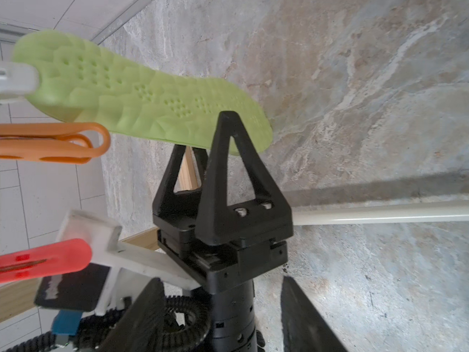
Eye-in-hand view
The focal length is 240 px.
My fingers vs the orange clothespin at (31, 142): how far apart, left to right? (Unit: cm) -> Left by 9.0 cm.
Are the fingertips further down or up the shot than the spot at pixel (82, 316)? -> Up.
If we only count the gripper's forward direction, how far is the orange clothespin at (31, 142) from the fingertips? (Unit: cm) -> About 4.0 cm.
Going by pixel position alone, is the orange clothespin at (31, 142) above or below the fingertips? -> Above.
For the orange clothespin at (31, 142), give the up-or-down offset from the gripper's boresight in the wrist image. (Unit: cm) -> Up by 4.1 cm.
